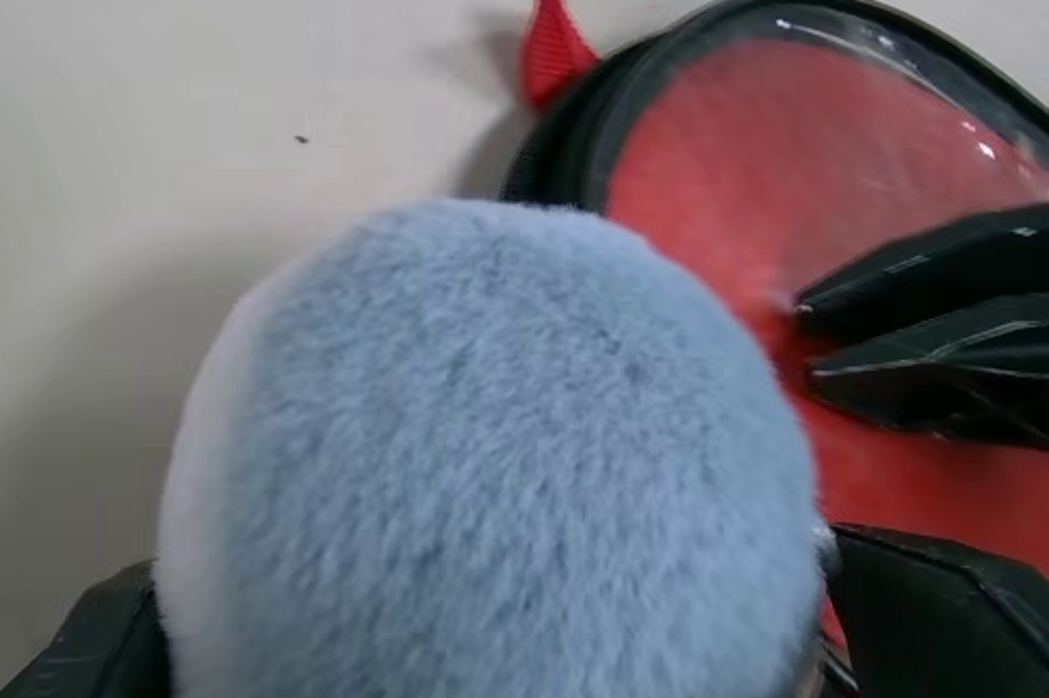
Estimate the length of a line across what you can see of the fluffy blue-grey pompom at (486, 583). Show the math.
Physical size ≈ 5.8 cm
Edge pixels: (161, 510), (806, 655)
Size in the image = √((806 - 161)² + (655 - 510)²) = 661 px
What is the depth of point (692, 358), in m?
0.08
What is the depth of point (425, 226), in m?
0.08
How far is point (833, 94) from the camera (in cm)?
19.0
